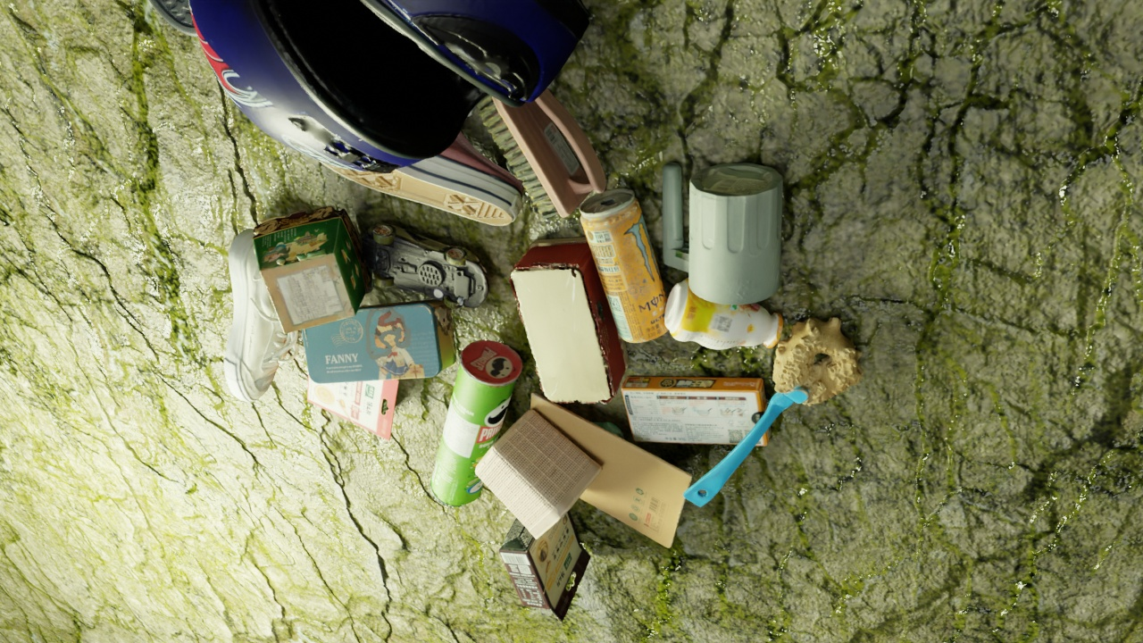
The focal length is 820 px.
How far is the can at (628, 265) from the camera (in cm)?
80.1
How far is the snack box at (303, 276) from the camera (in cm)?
89.4
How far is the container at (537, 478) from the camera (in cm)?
95.4
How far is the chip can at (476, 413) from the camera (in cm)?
99.7
